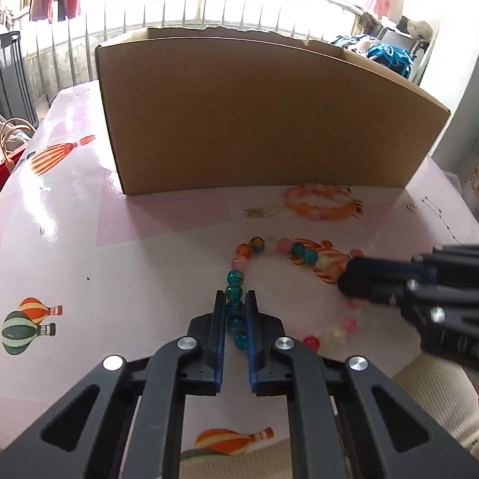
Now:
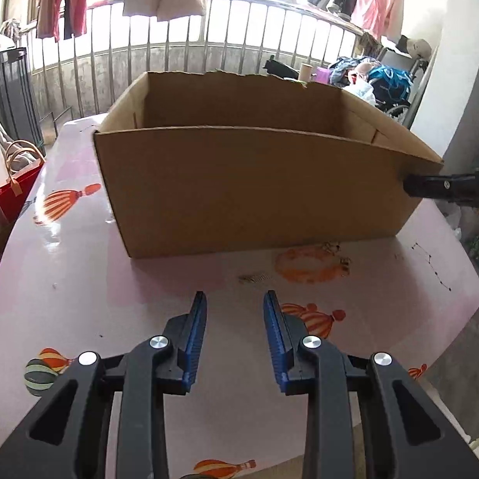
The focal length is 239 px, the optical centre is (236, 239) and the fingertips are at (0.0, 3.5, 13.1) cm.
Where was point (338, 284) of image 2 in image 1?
[352, 224]
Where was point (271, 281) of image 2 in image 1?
[282, 215]
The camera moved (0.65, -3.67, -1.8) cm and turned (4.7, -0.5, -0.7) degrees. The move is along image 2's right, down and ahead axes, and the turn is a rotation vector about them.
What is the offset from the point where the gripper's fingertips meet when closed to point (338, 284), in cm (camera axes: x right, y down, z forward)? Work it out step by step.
Match in image 1: (352, 224)
Lens distortion: too large to triangulate
Depth ≈ 19.8 cm
Right of the camera ≈ 9.2 cm
Down from the camera ≈ 4.0 cm
From the fingertips = (right, down, depth) - fingertips = (9.2, 4.0, 19.8) - (0.0, 3.5, 13.1) = (9.2, 0.5, 6.7) cm
If I closed now, would that point be between the fingertips? no
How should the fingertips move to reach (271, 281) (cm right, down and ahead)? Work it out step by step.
Match in image 1: (282, 215)
Lens distortion: small
Corrected for the turn = (282, 215) rotated by (-4.7, 0.5, 0.7) degrees = (284, 235)
Disparity in y = 235 - 281 = -46 px
Pixels from centre = 235 - 239 = -4 px
Depth = (focal length · move down - pixels from centre · move ahead) / disparity = (239 · (-3.67) - (-4) · (-1.8)) / (-46) = (-877.13 - 7.2) / (-46) = -884.33 / (-46) = 19.2 cm
Right of the camera = (x - centre x) · depth / focal length = (271 - 236) · 19.2 / 239 = 2.8 cm
Down from the camera = (y - centre y) · depth / focal length = (281 - 239) · 19.2 / 239 = 3.4 cm
From the fingertips = (right, down, depth) - fingertips = (2.8, 3.4, 19.2) - (0.0, 3.5, 13.1) = (2.8, -0.1, 6.1) cm
If I closed now, would that point be between the fingertips? no
